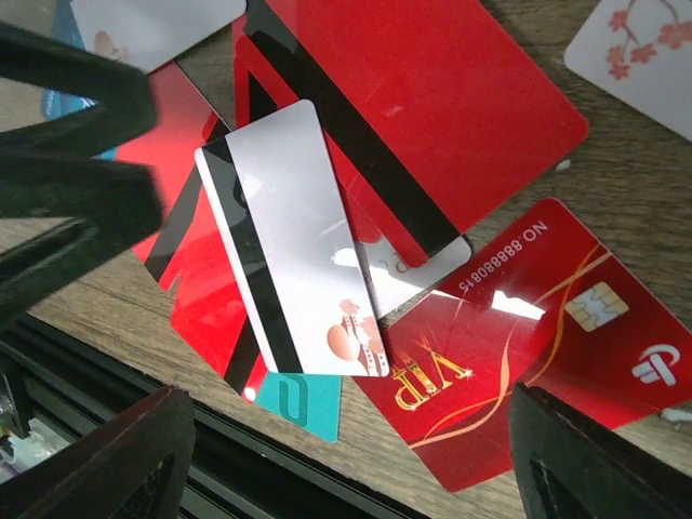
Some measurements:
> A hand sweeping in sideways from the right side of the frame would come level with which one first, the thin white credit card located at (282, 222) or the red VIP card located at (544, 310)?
the red VIP card
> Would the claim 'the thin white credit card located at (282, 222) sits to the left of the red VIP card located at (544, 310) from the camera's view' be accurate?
yes
